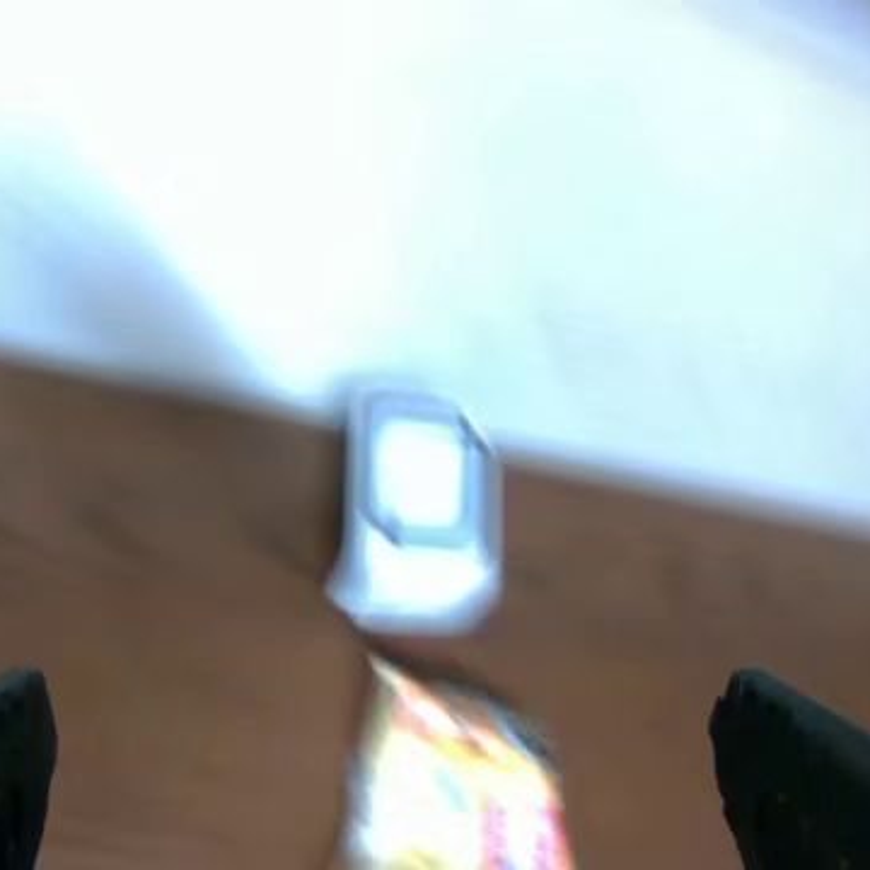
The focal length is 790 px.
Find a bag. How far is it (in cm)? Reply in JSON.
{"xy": [462, 779], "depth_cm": 44.1}
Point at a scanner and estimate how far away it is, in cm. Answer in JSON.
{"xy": [419, 499], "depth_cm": 49.3}
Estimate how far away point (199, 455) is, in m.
0.529
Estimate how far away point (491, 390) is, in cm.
55.5
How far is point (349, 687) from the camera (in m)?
0.484
